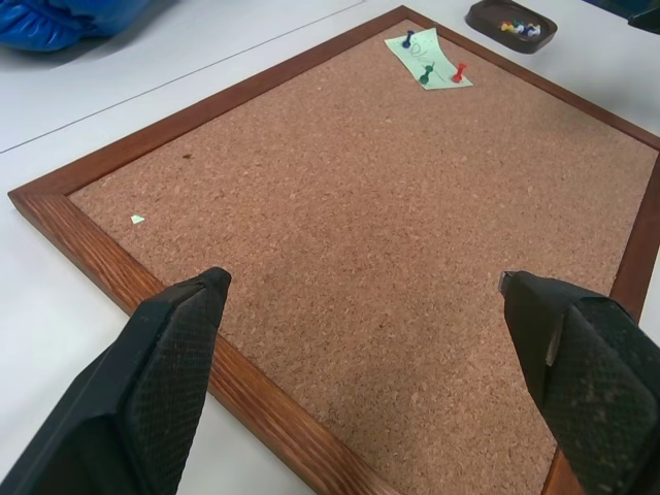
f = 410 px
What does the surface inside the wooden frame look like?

It has a speckled, grainy brown texture.

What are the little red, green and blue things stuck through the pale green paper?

Push pins

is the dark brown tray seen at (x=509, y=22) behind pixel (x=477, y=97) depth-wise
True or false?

True

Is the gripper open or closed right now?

The gripper is open, with its two fingers far apart.

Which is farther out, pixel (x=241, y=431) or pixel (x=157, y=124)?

That would be pixel (x=157, y=124).

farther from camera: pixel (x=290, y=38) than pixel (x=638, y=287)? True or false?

True

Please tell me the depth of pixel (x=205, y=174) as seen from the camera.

Approximately 235mm.

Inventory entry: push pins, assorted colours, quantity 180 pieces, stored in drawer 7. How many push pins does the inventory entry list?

The entry lists 180 pieces.

